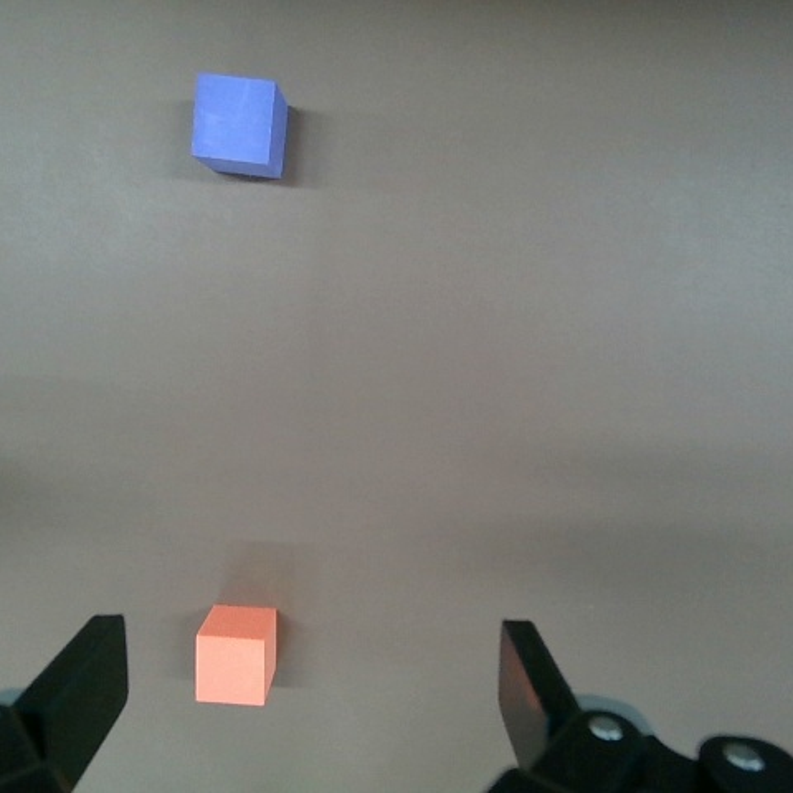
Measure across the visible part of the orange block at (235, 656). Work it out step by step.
Real size ~ 8.5 cm
Opposite edges: (234, 703), (238, 604)
Size in pixels = sqrt((238 - 234)**2 + (703 - 604)**2) = 99 px
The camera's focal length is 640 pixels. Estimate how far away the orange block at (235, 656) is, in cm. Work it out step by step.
Distance = focal length * real size / size in pixels = 640 * 8.5 / 99 = 54.9 cm
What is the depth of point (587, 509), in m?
0.579
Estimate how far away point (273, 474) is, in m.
0.583
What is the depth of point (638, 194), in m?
0.535
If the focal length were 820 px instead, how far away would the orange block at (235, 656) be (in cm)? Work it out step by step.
Distance = focal length * real size / size in pixels = 820 * 8.5 / 99 = 70.4 cm
